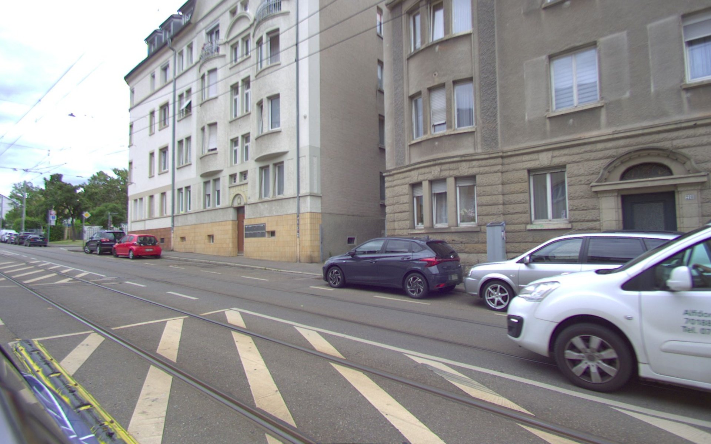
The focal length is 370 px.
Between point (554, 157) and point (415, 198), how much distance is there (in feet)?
15.4

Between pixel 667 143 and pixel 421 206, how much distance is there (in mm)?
7168

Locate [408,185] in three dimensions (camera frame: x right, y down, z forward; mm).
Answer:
(2158, -1251, 13636)

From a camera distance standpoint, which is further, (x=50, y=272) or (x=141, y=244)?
(x=141, y=244)

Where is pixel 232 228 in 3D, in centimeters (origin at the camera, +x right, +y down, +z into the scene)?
(-668, 44, 2104)

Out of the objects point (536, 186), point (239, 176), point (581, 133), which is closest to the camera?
point (581, 133)

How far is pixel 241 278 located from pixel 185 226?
50.1 feet

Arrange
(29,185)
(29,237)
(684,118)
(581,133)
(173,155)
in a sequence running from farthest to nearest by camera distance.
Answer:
(29,185), (29,237), (173,155), (581,133), (684,118)

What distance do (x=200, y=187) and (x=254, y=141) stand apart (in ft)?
20.9

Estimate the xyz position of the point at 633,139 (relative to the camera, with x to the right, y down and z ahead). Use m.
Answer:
(7.29, -2.03, 9.51)

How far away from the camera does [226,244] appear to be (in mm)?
21263

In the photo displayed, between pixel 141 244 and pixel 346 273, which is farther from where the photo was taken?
pixel 141 244

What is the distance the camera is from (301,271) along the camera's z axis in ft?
45.5

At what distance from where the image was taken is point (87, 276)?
1134 centimetres

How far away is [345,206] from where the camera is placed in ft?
61.3

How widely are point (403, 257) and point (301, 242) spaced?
8.80 meters

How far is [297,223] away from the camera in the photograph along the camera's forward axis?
1728cm

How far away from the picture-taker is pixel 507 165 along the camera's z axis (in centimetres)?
1152

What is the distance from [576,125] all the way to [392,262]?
655 centimetres

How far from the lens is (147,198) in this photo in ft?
96.6

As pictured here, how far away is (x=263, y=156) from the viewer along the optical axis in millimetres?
18970

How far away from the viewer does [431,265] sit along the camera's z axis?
28.1ft

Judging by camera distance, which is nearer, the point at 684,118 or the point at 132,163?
the point at 684,118
